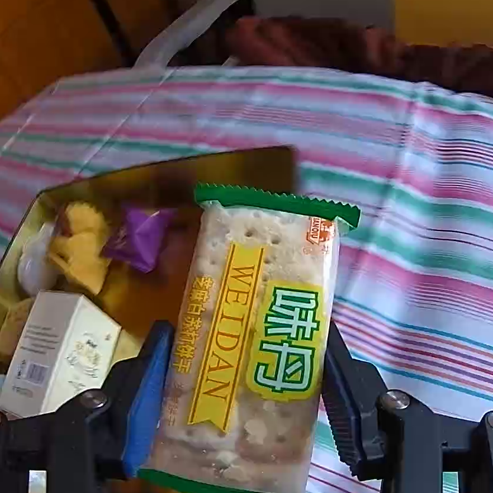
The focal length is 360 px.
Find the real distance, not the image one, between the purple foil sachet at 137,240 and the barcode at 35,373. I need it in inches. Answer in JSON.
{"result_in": 5.2}
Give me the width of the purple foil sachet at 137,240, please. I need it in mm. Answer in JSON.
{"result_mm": 38}
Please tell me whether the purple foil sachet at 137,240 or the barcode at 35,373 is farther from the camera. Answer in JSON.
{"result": "purple foil sachet"}
